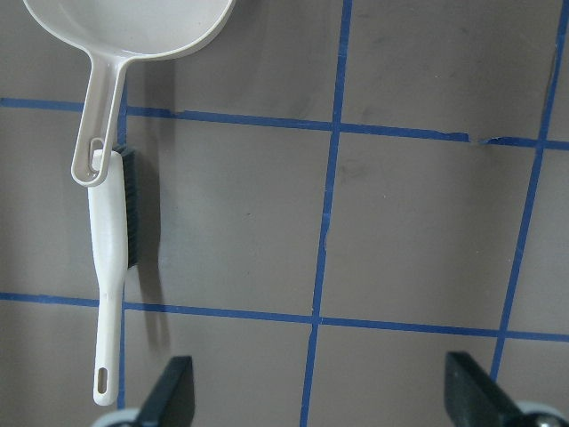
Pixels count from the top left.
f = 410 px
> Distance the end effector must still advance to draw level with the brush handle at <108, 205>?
28.1 centimeters
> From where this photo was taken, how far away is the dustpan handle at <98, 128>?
40.2 centimeters
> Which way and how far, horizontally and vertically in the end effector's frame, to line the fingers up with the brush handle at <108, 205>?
20.4 centimeters to the left / 3.9 centimeters up
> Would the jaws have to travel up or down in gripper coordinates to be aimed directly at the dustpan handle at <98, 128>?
up
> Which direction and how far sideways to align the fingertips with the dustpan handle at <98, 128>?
19.7 centimeters to the left
